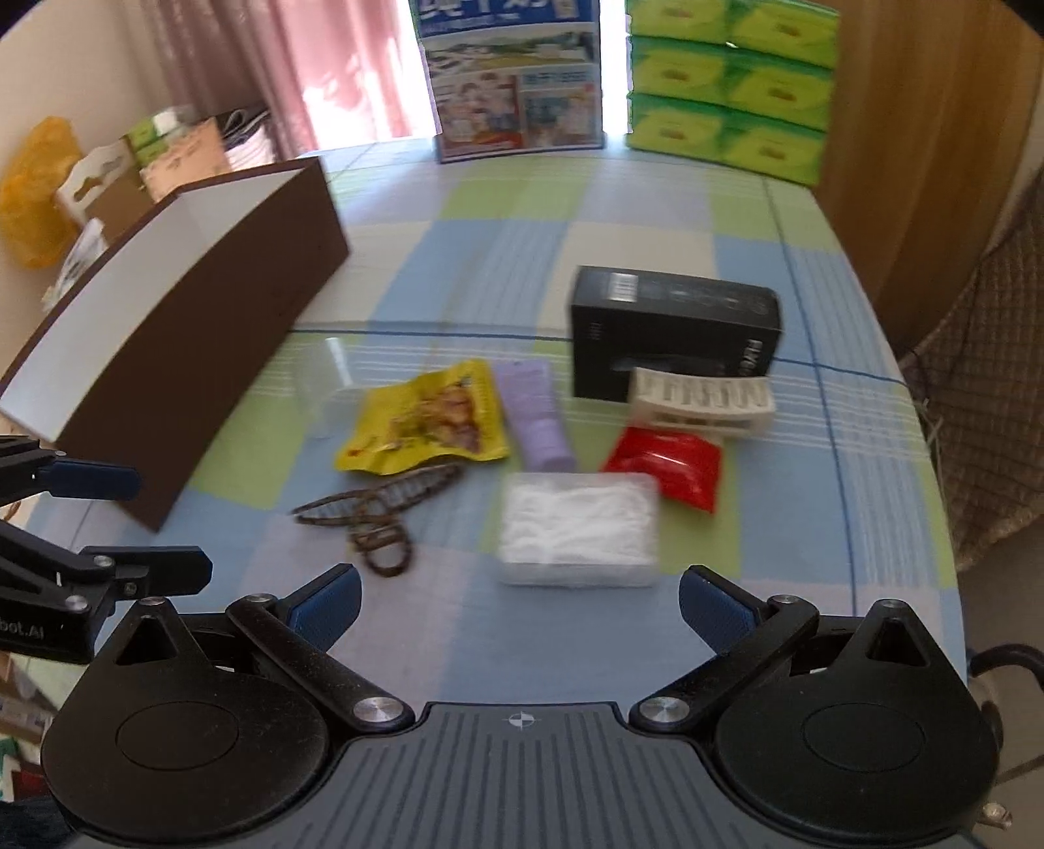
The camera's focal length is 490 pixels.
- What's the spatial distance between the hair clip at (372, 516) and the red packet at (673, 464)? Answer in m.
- about 0.172 m
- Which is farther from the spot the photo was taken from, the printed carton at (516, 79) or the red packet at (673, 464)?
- the printed carton
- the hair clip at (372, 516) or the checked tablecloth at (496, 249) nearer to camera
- the hair clip
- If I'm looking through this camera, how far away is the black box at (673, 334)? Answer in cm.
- about 26.4 cm
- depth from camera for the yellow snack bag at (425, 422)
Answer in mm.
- about 309 mm
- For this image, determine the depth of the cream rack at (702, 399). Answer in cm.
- about 26.5 cm
